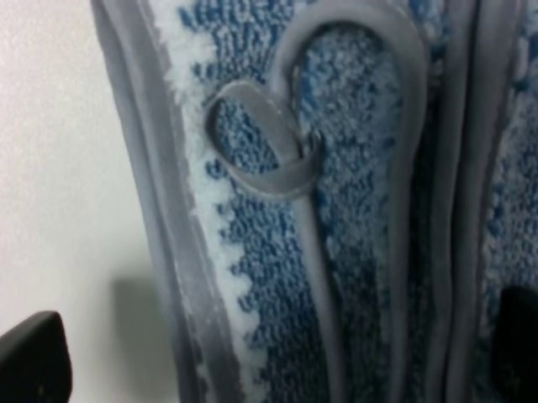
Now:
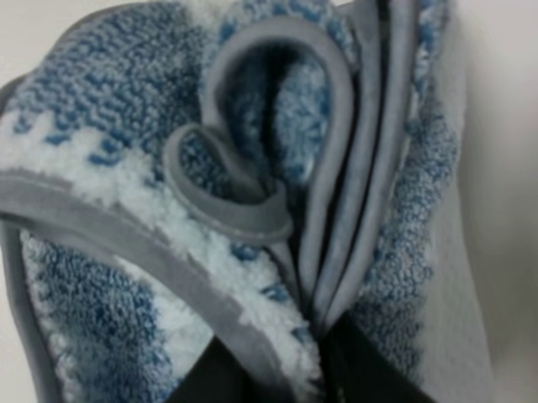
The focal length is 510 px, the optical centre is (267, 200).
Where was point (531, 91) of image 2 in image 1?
out of view
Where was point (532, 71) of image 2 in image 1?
out of view
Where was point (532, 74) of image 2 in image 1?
out of view
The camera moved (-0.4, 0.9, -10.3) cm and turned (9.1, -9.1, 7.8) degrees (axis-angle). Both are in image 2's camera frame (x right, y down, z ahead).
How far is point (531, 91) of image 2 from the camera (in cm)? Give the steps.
Match in image 1: out of view, so can't triangulate
Depth by eye ≈ 23.3 cm
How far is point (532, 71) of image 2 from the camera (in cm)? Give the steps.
Match in image 1: out of view, so can't triangulate
Depth by eye ≈ 23.3 cm
